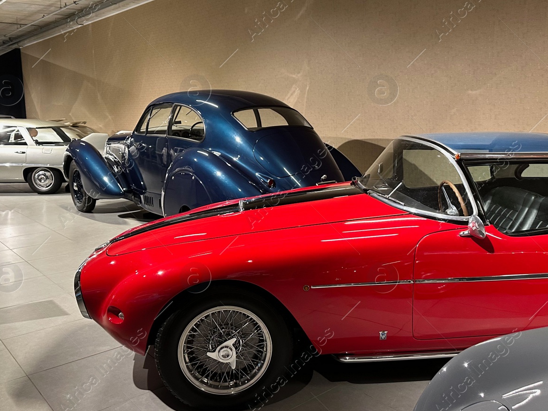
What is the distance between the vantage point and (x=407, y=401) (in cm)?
279

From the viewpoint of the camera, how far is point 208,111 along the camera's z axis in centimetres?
586

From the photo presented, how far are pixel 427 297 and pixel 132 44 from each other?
41.5 feet

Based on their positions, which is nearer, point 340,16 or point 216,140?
point 216,140

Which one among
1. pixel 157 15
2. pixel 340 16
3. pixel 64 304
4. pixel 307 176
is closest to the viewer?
pixel 64 304

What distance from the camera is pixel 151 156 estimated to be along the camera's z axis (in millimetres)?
6555

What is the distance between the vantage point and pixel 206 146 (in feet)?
18.8

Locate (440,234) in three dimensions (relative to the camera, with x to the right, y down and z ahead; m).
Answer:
(0.87, 0.15, 2.69)

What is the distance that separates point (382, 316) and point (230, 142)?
10.8 ft

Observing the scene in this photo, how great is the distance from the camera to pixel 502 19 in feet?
20.0

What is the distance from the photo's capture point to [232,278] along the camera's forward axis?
8.53ft

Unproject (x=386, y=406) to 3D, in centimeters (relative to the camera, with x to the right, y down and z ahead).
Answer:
(59, 105, 276)

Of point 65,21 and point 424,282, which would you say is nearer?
point 424,282

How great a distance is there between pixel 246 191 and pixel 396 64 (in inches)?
141

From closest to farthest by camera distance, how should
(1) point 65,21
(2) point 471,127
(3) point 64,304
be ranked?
1. (3) point 64,304
2. (2) point 471,127
3. (1) point 65,21

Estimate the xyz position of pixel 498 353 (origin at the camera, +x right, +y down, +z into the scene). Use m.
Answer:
(0.85, 0.56, 1.96)

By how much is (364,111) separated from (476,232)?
220 inches

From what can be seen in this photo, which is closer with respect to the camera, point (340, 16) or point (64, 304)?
point (64, 304)

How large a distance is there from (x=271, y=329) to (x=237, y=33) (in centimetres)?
839

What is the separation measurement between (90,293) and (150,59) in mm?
10973

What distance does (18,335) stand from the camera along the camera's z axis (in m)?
3.78

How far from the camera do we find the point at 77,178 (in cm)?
806

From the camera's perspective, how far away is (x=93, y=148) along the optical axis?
7450mm
